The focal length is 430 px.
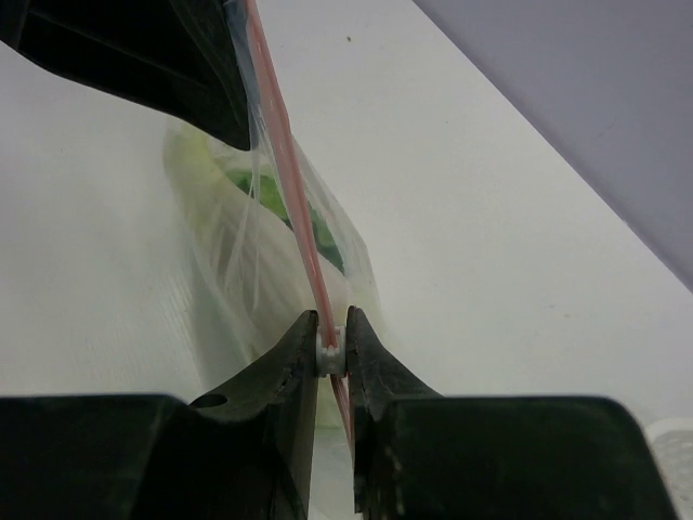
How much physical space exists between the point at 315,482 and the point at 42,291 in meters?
0.262

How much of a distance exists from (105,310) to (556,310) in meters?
0.438

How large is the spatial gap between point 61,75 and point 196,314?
0.836 feet

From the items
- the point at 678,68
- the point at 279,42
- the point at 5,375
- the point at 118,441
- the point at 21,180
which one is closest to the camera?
the point at 118,441

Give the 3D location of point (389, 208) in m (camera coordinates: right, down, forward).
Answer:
(0.045, -0.060, 0.472)

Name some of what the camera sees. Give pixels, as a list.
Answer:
- pink-red zipper strip (285,141)
- white zipper slider (334,353)

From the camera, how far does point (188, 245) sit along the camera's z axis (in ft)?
1.279

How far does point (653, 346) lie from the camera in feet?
1.554

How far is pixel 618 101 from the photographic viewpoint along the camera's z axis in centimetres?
52.6

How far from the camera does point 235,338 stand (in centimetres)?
36.2

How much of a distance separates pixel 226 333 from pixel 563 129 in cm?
53.3

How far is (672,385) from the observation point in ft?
1.483

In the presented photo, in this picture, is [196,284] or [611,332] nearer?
[196,284]

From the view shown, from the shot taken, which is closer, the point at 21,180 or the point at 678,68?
the point at 21,180

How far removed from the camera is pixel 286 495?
7.3 cm

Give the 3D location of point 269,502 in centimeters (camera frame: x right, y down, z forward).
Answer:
(-1.3, 3.8, 6.7)

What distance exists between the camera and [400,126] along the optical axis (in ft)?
1.787

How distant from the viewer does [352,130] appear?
51.9 centimetres
